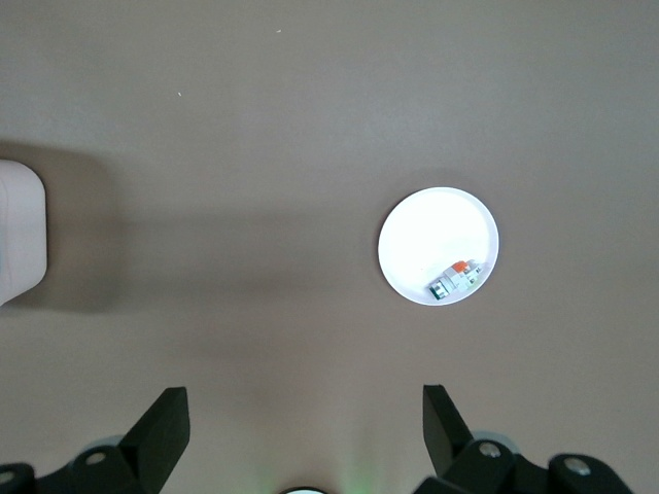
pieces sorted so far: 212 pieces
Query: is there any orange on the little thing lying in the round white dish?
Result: yes, it has a small orange part.
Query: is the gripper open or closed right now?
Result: it's open
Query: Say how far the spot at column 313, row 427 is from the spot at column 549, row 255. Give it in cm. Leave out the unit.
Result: 48.7
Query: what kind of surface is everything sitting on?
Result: a plain greyish-beige surface
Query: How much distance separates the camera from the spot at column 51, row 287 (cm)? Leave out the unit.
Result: 62.9
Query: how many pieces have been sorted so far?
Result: 212 pieces have been sorted so far.
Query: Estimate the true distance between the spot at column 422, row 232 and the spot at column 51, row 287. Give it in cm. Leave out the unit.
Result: 59.3
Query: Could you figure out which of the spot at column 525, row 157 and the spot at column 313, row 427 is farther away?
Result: spot at column 313, row 427
